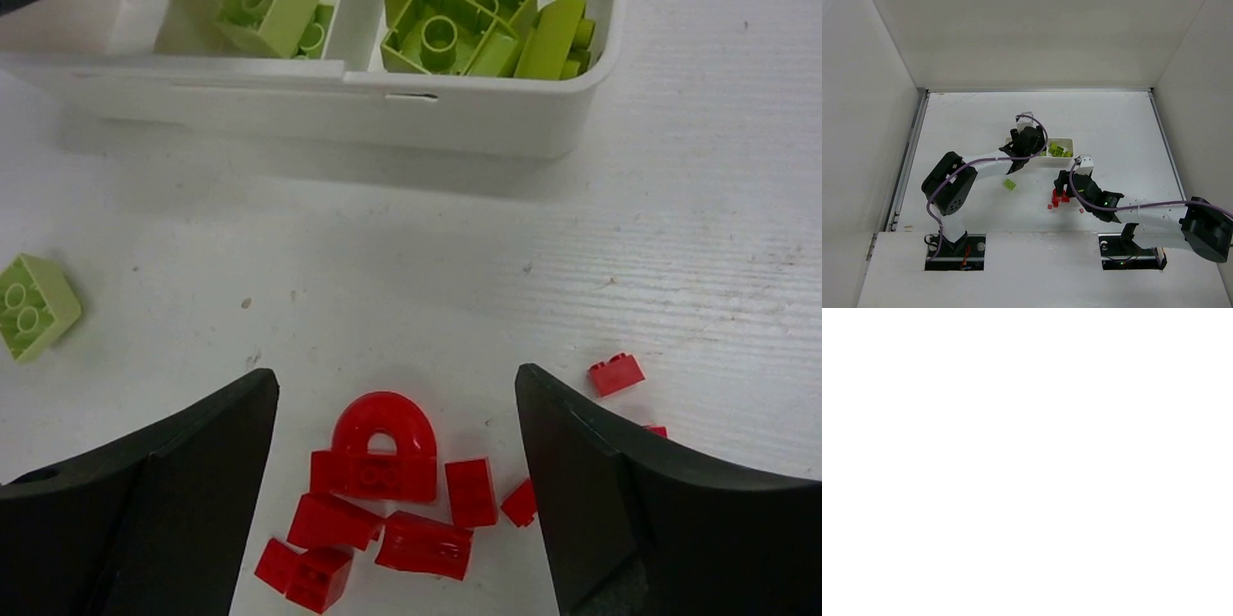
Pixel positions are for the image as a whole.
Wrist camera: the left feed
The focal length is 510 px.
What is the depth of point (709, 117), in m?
0.20
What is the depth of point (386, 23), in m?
0.23
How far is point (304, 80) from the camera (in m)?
0.18
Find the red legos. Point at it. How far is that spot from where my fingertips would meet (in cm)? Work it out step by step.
Where the fingertips would meet: pixel (395, 377), depth ≈ 14.9 cm
Red legos: pixel (427, 547), depth ≈ 18.9 cm
Ahead = object depth − fingertip depth = 18.9 − 14.9 = 4.0 cm
Right of the fingertips ≈ 1.0 cm
Down from the fingertips ≈ 6.9 cm
Distance = √(ahead² + right² + down²) = √(4.0² + 1.0² + 6.9²) = 8.0 cm
